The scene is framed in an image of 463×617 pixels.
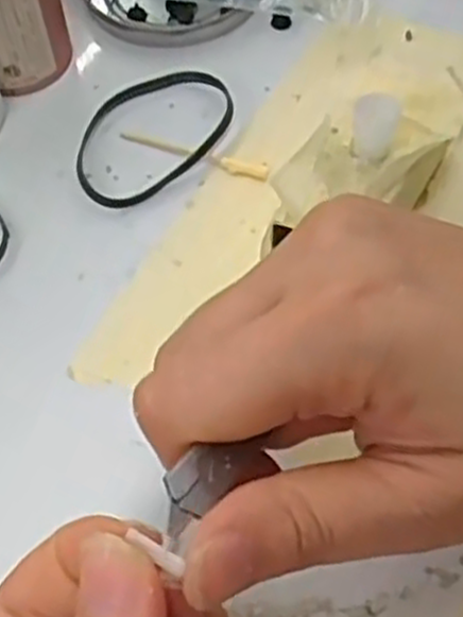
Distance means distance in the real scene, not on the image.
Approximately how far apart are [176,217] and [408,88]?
89mm

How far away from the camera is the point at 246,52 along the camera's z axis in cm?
34.8

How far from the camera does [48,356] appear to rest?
0.275m

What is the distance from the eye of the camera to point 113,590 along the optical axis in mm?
151

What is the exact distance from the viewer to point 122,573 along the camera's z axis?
5.98 inches

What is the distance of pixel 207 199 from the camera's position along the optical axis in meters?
0.308

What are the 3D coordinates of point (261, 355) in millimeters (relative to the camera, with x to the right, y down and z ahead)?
(6, 9, 165)

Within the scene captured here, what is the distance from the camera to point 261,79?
0.339 m

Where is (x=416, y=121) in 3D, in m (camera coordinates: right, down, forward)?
(0.059, -0.060, 0.280)

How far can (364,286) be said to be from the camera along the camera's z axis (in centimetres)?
16.8

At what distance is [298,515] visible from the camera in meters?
0.163

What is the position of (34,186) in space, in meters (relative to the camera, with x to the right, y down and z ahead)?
(-0.073, -0.045, 0.314)

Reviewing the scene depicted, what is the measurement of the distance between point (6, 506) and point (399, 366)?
140mm

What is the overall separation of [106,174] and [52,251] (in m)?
0.039

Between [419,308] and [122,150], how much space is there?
7.19 inches

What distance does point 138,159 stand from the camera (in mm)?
318
